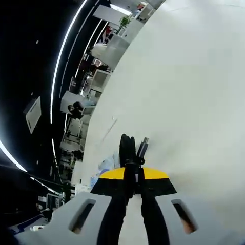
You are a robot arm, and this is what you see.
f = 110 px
Q1. Does the spot at pixel (x=96, y=124) or the table seen at (x=207, y=102) sit farther from the camera? Use a full sentence.
A1. Comparing how far the spot at pixel (x=96, y=124) and the table seen at (x=207, y=102) are from the camera, the farther is the spot at pixel (x=96, y=124).

Q2. I want to know how far the spot at pixel (x=66, y=172) is from the camera. Use a full sentence.
A2. The spot at pixel (x=66, y=172) sits 4.48 meters from the camera.

Q3. State how much farther from the camera the spot at pixel (x=85, y=59) is than the spot at pixel (x=109, y=120). Use a full sentence.
A3. Depth-wise, the spot at pixel (x=85, y=59) exceeds the spot at pixel (x=109, y=120) by 2.37 meters.

Q4. Identify whichever of the spot at pixel (x=178, y=31) and the spot at pixel (x=49, y=84) lies farther from the camera. Use a full sentence.
A4. Between the spot at pixel (x=178, y=31) and the spot at pixel (x=49, y=84), the more distant from the lens is the spot at pixel (x=49, y=84).

Q5. What's the camera depth reading for the spot at pixel (x=45, y=78)? Use a full sentence.
A5. The image puts the spot at pixel (x=45, y=78) at a depth of 2.92 meters.

